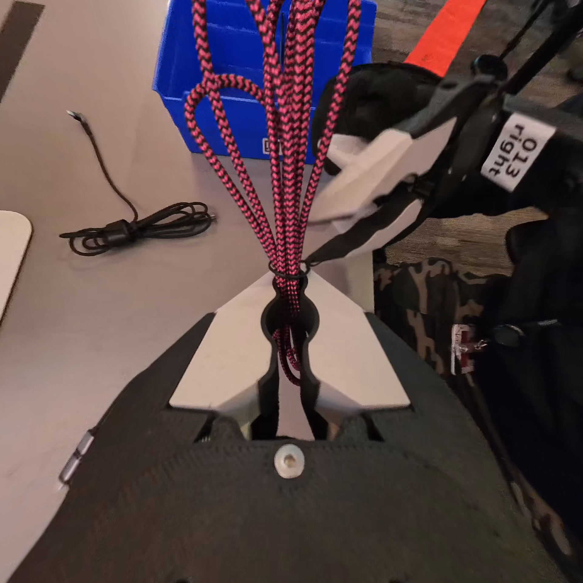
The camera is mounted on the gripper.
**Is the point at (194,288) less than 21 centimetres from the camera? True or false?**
false

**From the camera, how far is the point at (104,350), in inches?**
11.8 inches

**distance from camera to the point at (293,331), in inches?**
5.4 inches

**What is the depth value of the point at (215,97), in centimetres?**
7.9 centimetres

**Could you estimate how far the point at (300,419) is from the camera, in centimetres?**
30.6 centimetres

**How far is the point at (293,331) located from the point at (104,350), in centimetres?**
28.5 centimetres

